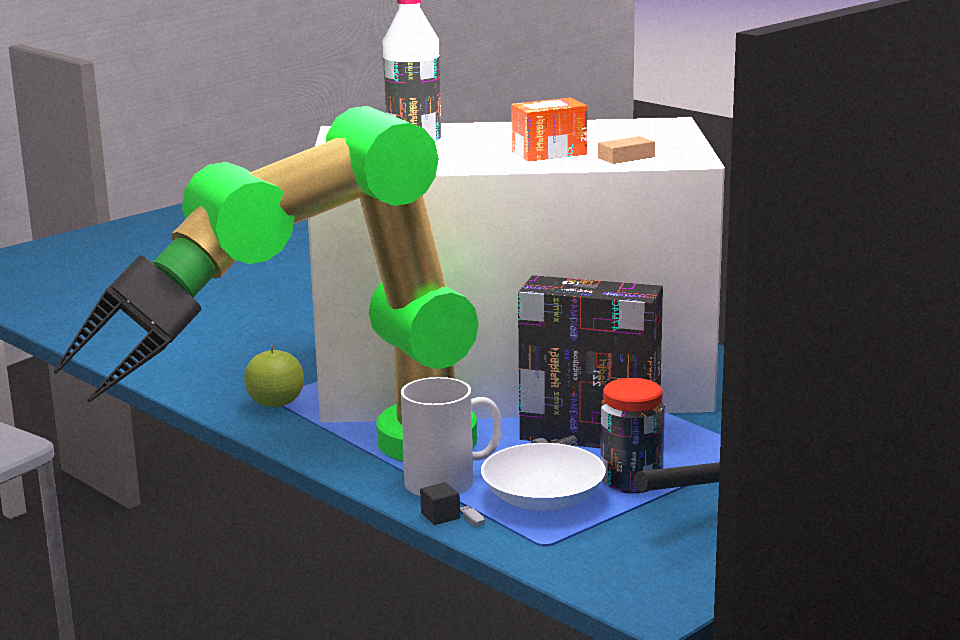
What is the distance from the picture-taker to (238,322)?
2312 mm

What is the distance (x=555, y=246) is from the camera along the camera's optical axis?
1.89m

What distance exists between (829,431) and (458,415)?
0.47m

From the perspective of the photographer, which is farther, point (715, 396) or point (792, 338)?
point (715, 396)

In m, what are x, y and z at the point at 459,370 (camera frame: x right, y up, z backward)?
(-0.025, -0.063, -1.940)

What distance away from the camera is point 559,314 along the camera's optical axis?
182.9cm

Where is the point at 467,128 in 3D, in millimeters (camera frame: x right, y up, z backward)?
(-17, 254, -2073)

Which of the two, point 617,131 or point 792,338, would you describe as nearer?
point 792,338

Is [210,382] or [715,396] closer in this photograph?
[715,396]

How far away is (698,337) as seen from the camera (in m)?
1.93

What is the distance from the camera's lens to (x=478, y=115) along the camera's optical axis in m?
6.08

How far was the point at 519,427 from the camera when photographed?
74.62 inches

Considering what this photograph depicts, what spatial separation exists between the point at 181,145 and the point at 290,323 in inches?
106.48

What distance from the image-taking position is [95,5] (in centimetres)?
449.8

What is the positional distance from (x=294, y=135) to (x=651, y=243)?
352.5cm

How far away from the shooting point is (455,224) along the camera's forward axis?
73.78 inches

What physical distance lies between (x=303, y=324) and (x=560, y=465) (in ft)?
2.08
